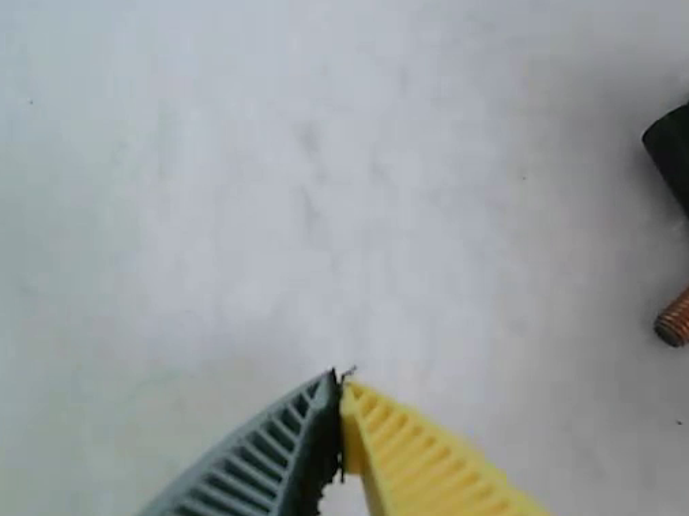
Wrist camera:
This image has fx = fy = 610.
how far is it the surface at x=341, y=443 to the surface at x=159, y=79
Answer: Approximately 15.0 centimetres.
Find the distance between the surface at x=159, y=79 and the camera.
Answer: Depth: 21.8 centimetres.
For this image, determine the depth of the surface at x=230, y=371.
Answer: It's roughly 17.9 centimetres from the lens.
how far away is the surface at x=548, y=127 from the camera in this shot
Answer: 18.3 centimetres or so.
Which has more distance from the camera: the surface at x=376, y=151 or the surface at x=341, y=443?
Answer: That's the surface at x=376, y=151.
